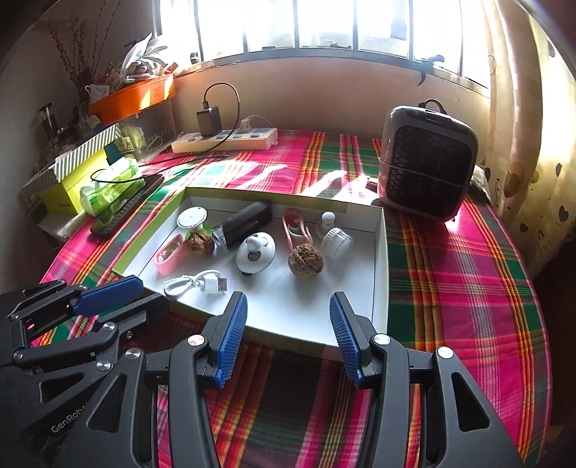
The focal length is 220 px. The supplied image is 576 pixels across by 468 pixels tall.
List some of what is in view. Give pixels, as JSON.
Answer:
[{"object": "tray", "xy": [381, 252]}]

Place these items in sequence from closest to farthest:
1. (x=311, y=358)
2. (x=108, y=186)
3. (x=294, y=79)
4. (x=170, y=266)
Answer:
(x=311, y=358)
(x=170, y=266)
(x=108, y=186)
(x=294, y=79)

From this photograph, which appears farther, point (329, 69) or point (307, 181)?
point (329, 69)

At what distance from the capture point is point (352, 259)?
0.205 meters

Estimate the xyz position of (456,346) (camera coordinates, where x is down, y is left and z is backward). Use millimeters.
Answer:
(90, -145, -132)

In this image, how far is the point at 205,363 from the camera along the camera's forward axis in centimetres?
6.8

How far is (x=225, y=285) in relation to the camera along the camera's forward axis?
0.611 feet

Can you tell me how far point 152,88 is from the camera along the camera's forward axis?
1.265 ft

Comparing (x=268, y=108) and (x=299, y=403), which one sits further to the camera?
(x=268, y=108)

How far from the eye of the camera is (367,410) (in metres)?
0.112

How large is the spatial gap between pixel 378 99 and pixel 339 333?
0.532 m

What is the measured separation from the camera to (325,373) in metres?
0.136

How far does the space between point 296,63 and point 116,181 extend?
474 mm

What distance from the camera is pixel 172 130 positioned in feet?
1.824

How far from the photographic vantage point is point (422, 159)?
19.3cm

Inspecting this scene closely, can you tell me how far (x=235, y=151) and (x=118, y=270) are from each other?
332 millimetres

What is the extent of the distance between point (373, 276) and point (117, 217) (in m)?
0.377

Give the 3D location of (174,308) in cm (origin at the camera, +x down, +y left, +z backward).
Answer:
(5.5, 9.3, -16.0)
